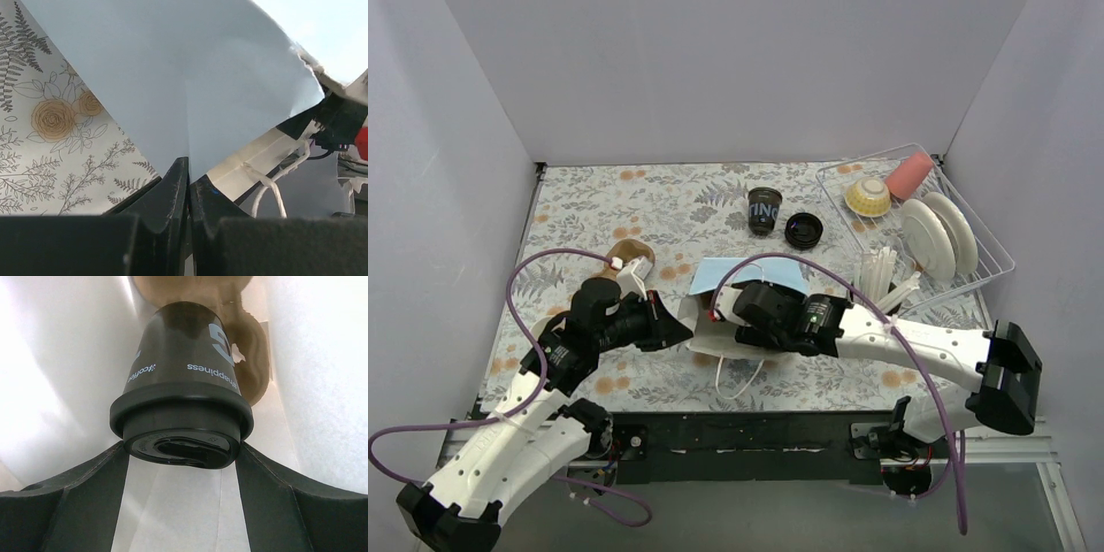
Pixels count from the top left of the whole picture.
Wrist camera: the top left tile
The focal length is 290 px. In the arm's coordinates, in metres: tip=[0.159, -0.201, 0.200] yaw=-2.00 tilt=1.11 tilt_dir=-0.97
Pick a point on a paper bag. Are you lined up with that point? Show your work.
Paper bag: at (181, 61)
Where the gripper would land if lowered straight down: (52, 148)
Gap right in the image ≈ -0.016 m (measured in the arm's xy plane; from this camera angle, the point appears right of the landing spot)
Gap up in the image ≈ 0.049 m
Image right, in the arm's axes = (cos(yaw), sin(yaw)) = (cos(-2.00), sin(-2.00)) = (-0.416, -0.909)
Image up, in the arm's axes = (-sin(yaw), cos(yaw)) = (0.909, -0.416)
Move = gap right × image right + gap up × image up = -0.016 × (-0.416, -0.909) + 0.049 × (0.909, -0.416) = (0.051, -0.006) m
New position = tip + move = (0.159, -0.201) + (0.051, -0.006) = (0.210, -0.207) m
Distance to move = √(0.051² + (-0.006)²) = 0.051 m
Lined up (within 0.02 m)? 0.051 ≥ 0.02, so no
